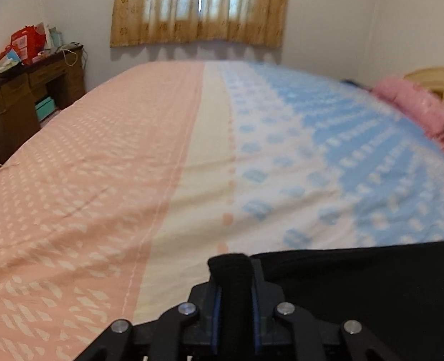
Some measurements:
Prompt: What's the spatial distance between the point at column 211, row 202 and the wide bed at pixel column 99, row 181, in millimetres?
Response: 144 mm or so.

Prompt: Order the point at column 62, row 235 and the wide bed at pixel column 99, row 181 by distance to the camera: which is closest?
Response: The point at column 62, row 235 is closer.

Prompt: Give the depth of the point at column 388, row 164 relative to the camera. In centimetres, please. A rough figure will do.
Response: The point at column 388, row 164 sits about 36 cm away.

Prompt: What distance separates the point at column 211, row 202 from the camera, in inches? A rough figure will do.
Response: Roughly 9 in.

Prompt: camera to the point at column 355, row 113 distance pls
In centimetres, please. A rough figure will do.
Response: Roughly 61 cm.

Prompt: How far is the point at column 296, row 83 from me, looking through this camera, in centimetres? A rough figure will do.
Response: Its depth is about 81 cm.

